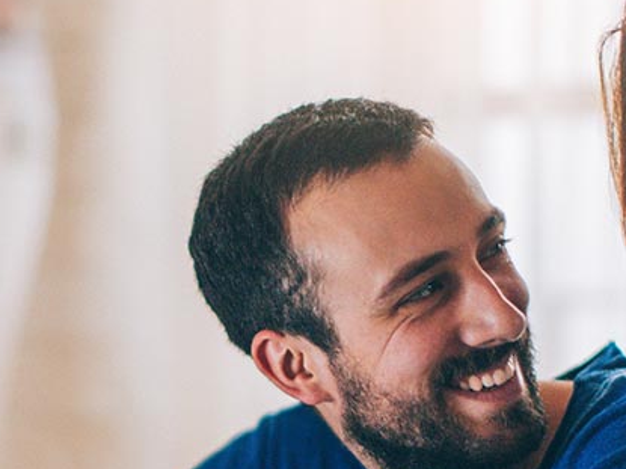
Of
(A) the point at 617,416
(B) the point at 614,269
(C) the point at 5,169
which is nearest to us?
(A) the point at 617,416

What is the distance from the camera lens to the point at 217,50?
391 cm

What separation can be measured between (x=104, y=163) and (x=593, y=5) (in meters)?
1.20

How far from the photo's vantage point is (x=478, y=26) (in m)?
3.60

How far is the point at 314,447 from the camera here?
5.97ft

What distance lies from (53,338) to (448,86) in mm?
1089

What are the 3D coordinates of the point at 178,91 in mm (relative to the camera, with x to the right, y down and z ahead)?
(-317, -339, 3951)

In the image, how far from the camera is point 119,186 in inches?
155

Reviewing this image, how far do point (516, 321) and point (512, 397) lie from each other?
8 cm

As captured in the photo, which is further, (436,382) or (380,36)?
(380,36)

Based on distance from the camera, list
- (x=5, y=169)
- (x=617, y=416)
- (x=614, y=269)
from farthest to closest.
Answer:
1. (x=5, y=169)
2. (x=614, y=269)
3. (x=617, y=416)

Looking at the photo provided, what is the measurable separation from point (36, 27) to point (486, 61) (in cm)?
121

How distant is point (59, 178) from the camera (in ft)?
12.9

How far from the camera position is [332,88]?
12.4 feet

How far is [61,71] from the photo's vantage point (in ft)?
12.9

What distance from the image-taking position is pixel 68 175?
3.92 m

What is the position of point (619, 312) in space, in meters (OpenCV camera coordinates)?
(0.62, 0.16, 3.44)

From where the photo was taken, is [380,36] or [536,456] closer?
[536,456]

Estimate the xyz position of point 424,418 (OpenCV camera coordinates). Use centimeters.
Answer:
(10, 17, 156)

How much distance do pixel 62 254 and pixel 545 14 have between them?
4.07ft

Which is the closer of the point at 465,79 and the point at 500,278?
the point at 500,278

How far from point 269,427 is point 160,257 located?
212 cm

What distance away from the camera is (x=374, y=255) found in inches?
61.4
